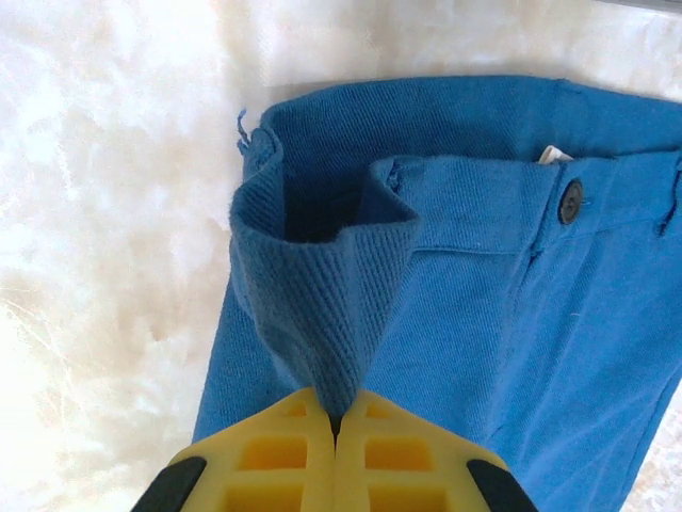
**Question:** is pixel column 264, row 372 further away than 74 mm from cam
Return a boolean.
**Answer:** True

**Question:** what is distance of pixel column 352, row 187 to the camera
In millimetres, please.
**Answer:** 151 mm

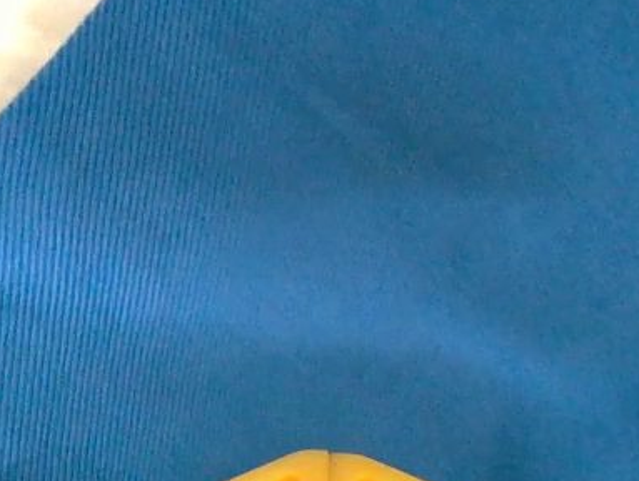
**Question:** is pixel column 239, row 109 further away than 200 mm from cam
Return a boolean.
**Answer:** False

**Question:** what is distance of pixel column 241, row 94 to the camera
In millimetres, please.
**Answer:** 126 mm

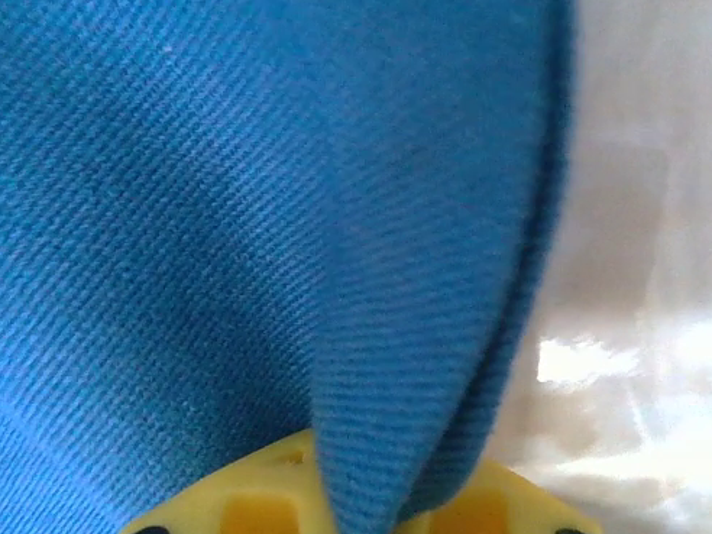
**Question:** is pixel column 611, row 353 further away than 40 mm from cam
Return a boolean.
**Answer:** True

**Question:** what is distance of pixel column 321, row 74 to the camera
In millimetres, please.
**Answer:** 72 mm

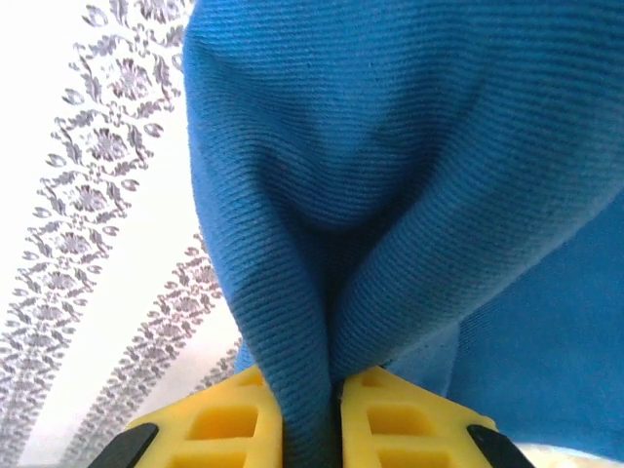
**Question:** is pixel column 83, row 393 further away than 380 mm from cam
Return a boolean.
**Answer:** True

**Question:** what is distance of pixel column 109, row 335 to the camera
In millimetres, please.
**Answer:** 474 mm

